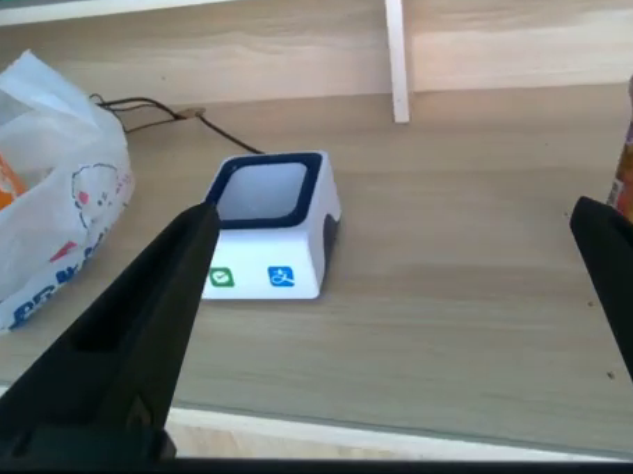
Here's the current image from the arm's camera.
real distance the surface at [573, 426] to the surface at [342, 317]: 150 mm
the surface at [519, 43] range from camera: 540 mm
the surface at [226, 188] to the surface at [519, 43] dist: 429 mm
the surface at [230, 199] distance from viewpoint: 332 mm
